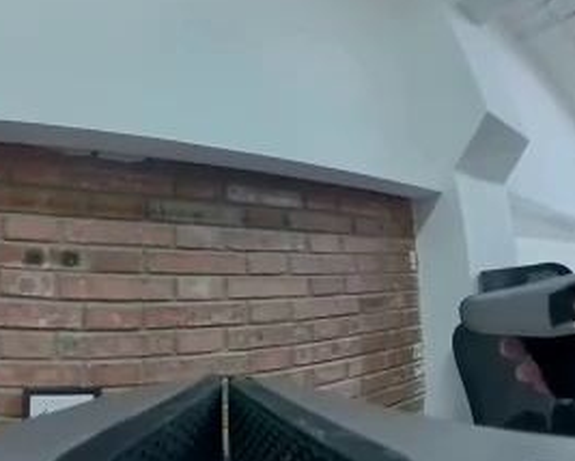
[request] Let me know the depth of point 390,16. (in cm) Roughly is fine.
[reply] The depth is 117 centimetres.
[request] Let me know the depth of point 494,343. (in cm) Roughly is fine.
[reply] The depth is 89 centimetres.
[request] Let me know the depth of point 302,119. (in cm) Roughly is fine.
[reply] The depth is 77 centimetres.
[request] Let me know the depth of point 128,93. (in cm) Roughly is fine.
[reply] The depth is 54 centimetres.
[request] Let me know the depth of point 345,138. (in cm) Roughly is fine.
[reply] The depth is 84 centimetres.
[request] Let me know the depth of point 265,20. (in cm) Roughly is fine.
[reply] The depth is 78 centimetres.
